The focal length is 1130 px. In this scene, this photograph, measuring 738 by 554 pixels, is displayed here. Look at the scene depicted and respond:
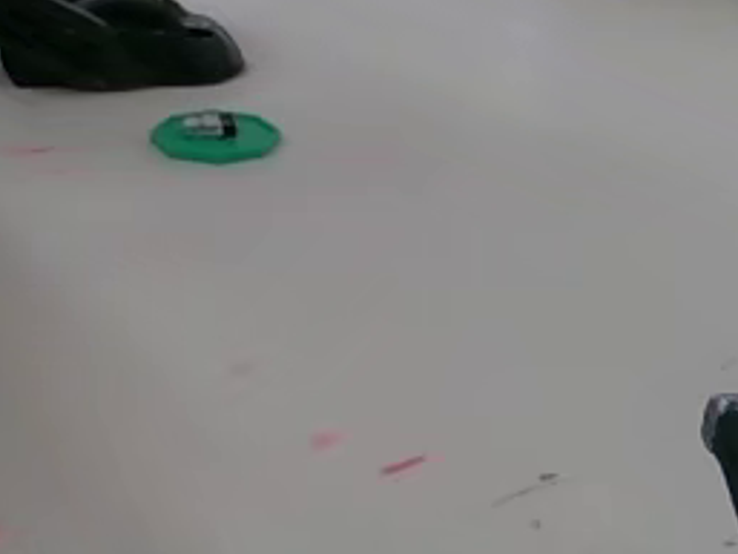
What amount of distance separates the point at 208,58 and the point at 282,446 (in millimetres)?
264

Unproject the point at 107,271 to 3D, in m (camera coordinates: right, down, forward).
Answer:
(-0.080, -0.002, 0.340)

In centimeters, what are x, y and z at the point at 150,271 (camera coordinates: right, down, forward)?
(-6.7, -0.1, 34.1)

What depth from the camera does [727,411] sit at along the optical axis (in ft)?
0.341

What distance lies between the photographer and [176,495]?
248mm

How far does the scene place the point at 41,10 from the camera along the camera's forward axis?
45.7 cm

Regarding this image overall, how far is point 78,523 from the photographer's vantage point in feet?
0.779

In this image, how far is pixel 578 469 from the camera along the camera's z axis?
267 mm

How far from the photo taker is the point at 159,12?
479 mm

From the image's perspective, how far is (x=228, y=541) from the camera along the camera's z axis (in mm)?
237

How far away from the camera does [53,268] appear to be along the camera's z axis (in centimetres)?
33.8

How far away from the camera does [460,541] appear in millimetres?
242

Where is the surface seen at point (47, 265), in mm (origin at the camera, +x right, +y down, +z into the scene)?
(-99, -3, 339)
